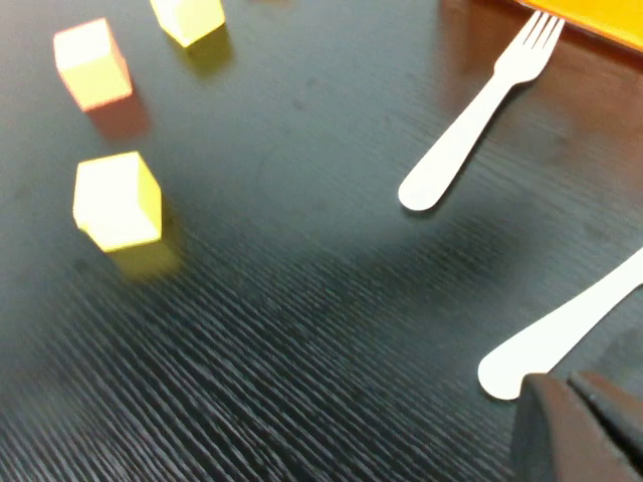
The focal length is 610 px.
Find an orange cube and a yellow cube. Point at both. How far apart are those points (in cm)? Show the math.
Orange cube: pixel (90, 62), depth ≈ 39.5 cm
Yellow cube: pixel (188, 20), depth ≈ 43.2 cm
Difference in the image plane ≈ 6.8 cm
Depth difference = 43.2 − 39.5 = 3.7 cm
Distance = √(difference in the image plane² + depth difference²) = √(6.8² + 3.7²) = 7.7 cm
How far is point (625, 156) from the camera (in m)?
0.336
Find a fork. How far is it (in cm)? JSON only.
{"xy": [523, 59], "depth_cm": 38.2}
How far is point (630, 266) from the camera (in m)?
0.300
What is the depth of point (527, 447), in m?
0.109
